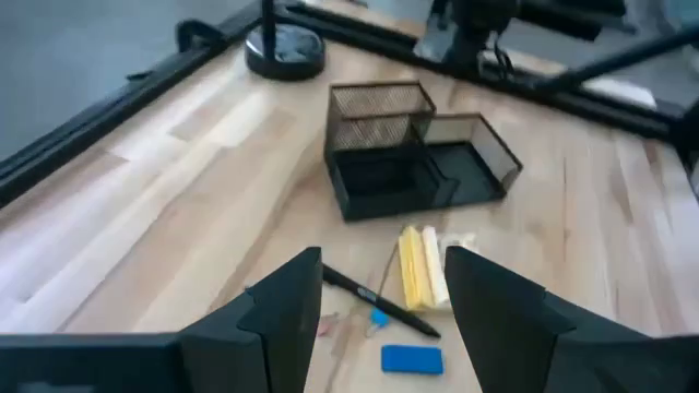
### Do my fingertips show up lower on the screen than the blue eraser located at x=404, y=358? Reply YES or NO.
NO.

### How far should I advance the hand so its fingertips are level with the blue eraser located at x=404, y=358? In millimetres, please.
130 millimetres.

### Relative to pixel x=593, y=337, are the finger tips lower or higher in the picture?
Higher.

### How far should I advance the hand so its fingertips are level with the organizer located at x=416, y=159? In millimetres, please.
342 millimetres.

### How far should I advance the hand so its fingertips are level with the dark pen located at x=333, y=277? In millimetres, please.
185 millimetres.

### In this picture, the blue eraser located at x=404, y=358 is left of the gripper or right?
Right.

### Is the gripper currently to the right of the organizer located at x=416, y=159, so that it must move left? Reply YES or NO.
NO.

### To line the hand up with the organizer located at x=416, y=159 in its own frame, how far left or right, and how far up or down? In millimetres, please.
70 millimetres to the right; 50 millimetres down.

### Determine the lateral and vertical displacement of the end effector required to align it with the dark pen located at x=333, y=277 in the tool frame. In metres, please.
0.028 metres to the left; 0.123 metres down.

